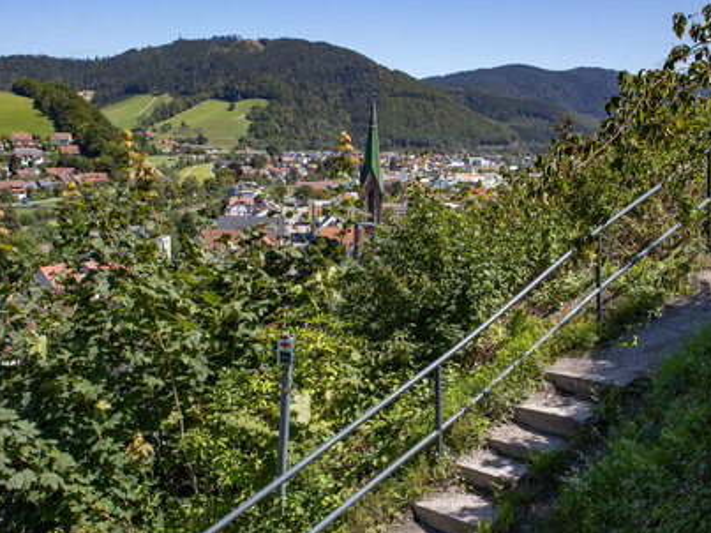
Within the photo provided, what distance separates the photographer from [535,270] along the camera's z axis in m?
6.19

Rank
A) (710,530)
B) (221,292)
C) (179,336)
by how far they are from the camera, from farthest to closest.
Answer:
(221,292) → (179,336) → (710,530)

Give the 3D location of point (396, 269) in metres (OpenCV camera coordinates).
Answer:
(0.39, 0.02, 6.16)

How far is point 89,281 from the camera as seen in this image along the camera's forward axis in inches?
160

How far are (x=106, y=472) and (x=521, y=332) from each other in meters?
3.42

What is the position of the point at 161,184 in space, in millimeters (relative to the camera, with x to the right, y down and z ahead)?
(-1457, -618, 4753)

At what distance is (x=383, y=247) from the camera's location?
638 centimetres

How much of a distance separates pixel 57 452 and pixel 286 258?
242cm

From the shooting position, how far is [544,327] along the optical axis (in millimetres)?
5580

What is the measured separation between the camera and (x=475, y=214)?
6.49 metres

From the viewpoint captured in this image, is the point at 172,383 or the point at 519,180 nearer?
the point at 172,383

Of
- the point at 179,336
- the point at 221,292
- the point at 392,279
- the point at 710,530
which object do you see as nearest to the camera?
the point at 710,530

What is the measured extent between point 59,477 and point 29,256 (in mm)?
1537

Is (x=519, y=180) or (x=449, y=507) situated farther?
(x=519, y=180)

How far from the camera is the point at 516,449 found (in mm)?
4464

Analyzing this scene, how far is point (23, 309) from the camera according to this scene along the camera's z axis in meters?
4.05

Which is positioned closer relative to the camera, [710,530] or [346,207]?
[710,530]

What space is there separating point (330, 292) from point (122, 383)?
172cm

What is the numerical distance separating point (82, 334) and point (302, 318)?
1.61m

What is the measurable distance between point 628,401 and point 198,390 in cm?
300

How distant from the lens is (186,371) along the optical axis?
4.40m

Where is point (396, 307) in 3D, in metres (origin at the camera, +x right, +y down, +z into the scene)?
(0.38, 0.38, 5.99)

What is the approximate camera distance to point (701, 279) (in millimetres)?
6120
